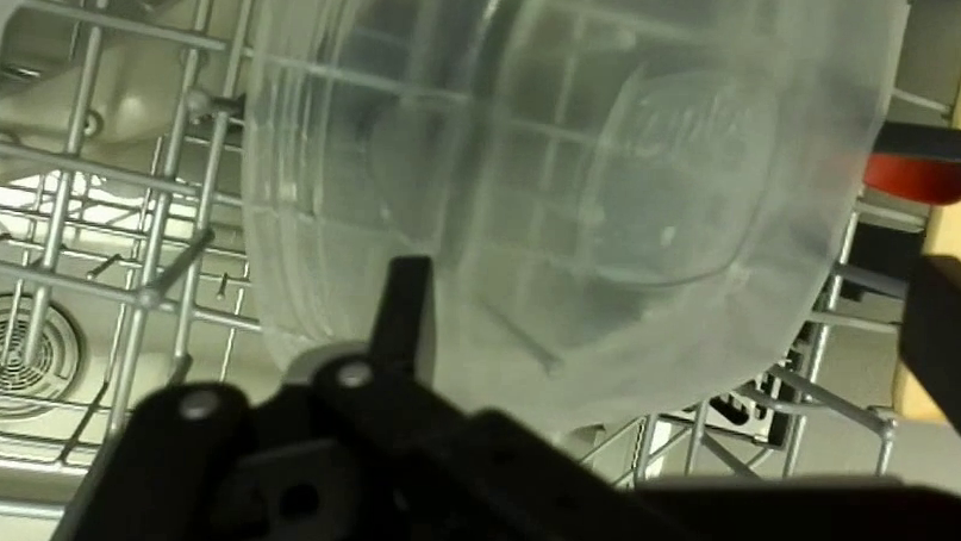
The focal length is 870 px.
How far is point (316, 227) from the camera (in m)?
0.200
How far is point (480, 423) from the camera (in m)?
0.098
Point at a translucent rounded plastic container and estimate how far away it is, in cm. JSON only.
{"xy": [584, 17], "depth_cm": 18.9}
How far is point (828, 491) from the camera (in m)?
0.097
